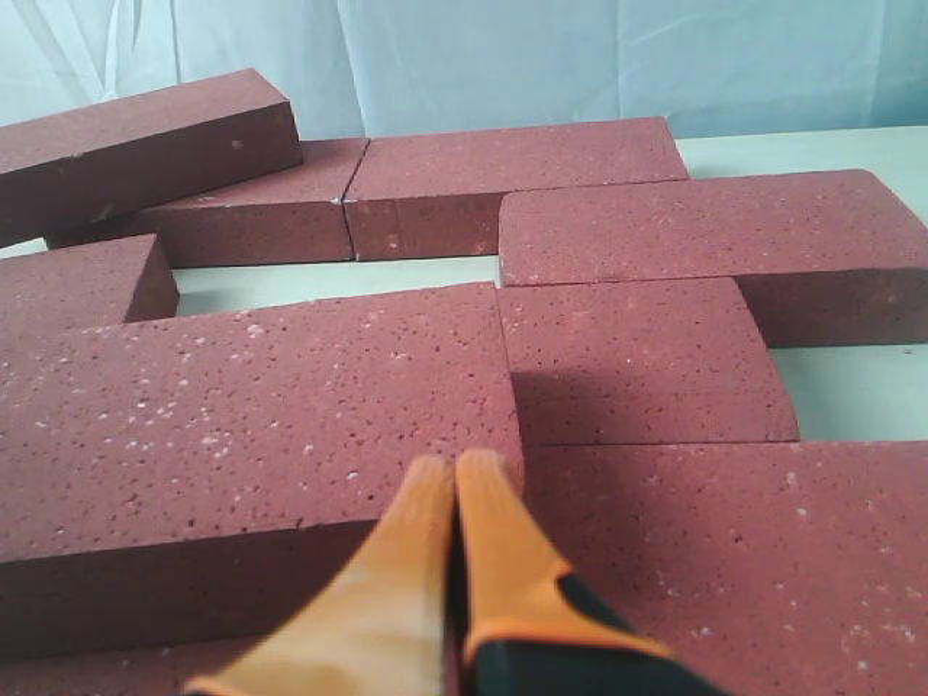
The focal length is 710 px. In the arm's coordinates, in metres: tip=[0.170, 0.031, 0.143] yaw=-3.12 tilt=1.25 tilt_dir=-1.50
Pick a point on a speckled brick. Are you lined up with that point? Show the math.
Speckled brick: pixel (772, 558)
Spot straight below the gripper: below the picture
Offset right in the picture: about 0.090 m
Offset up in the picture: about 0.063 m
Picture right, in the arm's axes = (cos(yaw), sin(yaw)) = (cos(-3.12), sin(-3.12)) = (-1.000, -0.022)
Picture up, in the arm's axes = (-sin(yaw), cos(yaw)) = (0.022, -1.000)
Move = offset right * picture right + offset up * picture up = 0.090 * (-1.000, -0.022) + 0.063 * (0.022, -1.000) = (-0.089, -0.065) m
Goal = tip + move = (0.170, 0.031) + (-0.089, -0.065) = (0.081, -0.034) m
Length of the move = sqrt((-0.089)^2 + (-0.065)^2) = 0.110 m
Lined up (within 0.02 m)? 0.110 >= 0.02, so no
